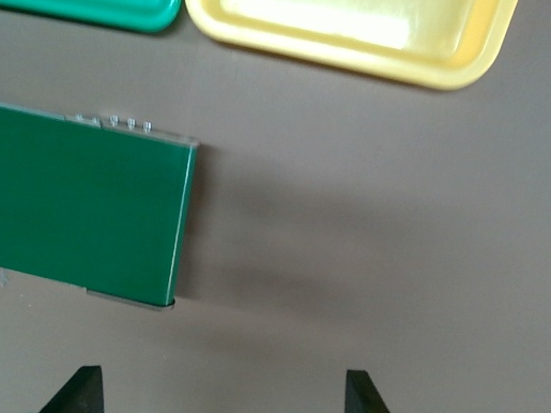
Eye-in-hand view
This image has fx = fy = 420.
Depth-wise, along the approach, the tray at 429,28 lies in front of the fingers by 21.8 cm.
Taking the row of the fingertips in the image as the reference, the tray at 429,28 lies above it.
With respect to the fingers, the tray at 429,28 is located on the right.
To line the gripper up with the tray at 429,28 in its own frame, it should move 16.5 cm right and 21.0 cm up.
